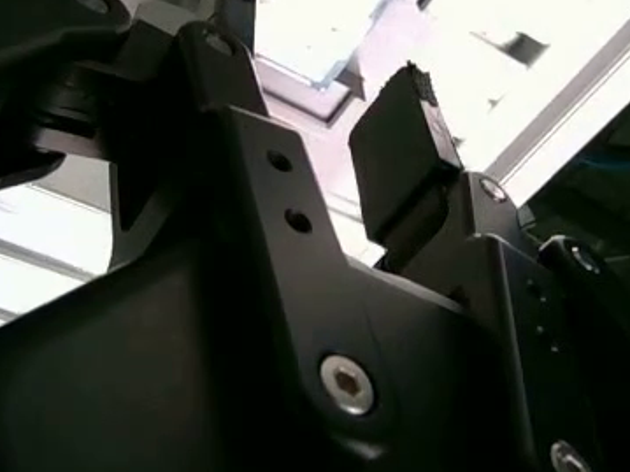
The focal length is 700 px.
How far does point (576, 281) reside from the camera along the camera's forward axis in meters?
0.124

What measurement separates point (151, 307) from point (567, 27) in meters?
0.175

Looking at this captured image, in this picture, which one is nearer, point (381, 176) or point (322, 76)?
point (381, 176)

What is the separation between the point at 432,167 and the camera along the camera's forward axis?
13.5 centimetres

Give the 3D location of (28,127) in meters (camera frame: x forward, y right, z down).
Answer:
(0.101, -0.043, -0.016)

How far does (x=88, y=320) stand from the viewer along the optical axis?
0.068 meters

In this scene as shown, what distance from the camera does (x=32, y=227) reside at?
251mm

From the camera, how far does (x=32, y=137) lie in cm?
10.2

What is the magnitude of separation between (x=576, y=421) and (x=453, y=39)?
0.467 feet

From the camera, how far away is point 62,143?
0.348 ft

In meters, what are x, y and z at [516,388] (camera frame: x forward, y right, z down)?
(0.086, 0.024, 0.018)

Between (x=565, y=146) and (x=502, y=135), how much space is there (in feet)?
0.072

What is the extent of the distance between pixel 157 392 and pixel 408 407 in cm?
3.0

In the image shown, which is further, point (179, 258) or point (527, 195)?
point (527, 195)

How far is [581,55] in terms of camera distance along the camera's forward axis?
8.34 inches

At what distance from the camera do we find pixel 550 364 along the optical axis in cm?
9.4

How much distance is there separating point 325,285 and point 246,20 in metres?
0.071

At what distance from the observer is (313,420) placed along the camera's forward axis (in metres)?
0.065

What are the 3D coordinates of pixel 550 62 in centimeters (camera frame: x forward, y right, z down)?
(21.3, 7.1, -5.3)

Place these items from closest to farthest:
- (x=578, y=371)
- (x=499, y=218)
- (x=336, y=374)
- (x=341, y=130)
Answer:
1. (x=336, y=374)
2. (x=578, y=371)
3. (x=499, y=218)
4. (x=341, y=130)

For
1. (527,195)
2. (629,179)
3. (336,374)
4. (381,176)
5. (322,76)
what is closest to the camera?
(336,374)

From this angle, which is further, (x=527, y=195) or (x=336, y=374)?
(x=527, y=195)
